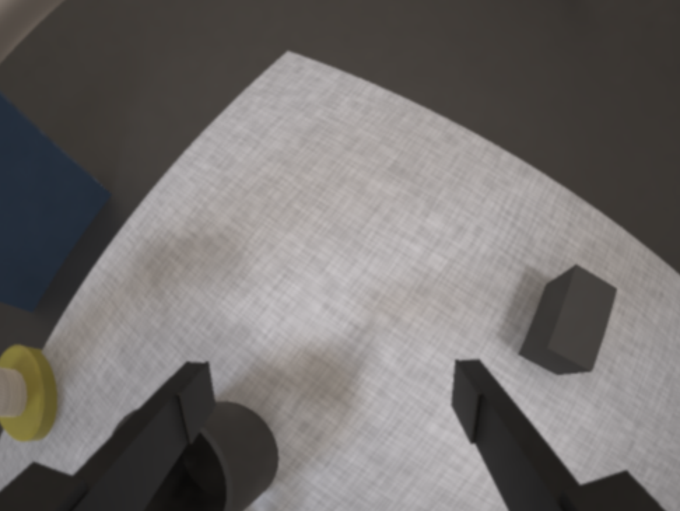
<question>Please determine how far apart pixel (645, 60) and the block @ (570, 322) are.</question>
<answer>Best guess: 250.3 centimetres.</answer>
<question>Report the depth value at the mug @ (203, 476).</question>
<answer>Somewhere near 21.1 centimetres.</answer>
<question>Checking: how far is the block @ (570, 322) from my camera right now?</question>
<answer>Somewhere near 18.4 centimetres.</answer>
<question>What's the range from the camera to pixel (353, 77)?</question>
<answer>Estimated at 31.9 centimetres.</answer>
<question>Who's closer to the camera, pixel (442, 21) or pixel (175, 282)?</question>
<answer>Looks like pixel (175, 282).</answer>
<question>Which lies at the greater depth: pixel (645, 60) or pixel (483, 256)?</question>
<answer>Pixel (645, 60).</answer>
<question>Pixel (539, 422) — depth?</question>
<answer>That's 20.7 centimetres.</answer>
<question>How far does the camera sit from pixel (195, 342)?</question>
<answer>Approximately 24.9 centimetres.</answer>
